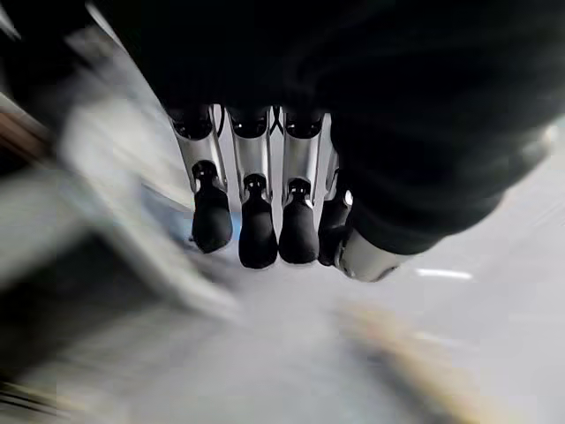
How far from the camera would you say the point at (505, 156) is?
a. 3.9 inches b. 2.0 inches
b
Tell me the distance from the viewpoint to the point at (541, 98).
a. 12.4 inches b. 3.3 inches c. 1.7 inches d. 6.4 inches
c
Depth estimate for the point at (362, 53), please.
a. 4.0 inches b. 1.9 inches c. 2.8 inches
b
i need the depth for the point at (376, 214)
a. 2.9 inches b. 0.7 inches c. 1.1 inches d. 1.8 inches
a
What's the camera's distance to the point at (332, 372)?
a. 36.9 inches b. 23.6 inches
b
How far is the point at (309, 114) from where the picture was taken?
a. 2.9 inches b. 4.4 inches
b
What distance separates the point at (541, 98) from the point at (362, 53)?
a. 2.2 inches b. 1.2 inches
b
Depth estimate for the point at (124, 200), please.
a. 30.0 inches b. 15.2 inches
a
